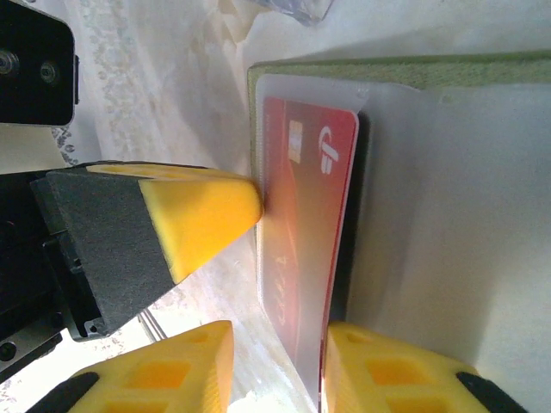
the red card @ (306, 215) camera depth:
9.6 centimetres
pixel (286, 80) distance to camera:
10.2 centimetres
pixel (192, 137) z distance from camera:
19.2 centimetres
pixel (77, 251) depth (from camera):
11.3 centimetres
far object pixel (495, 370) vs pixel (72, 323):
pixel (72, 323)
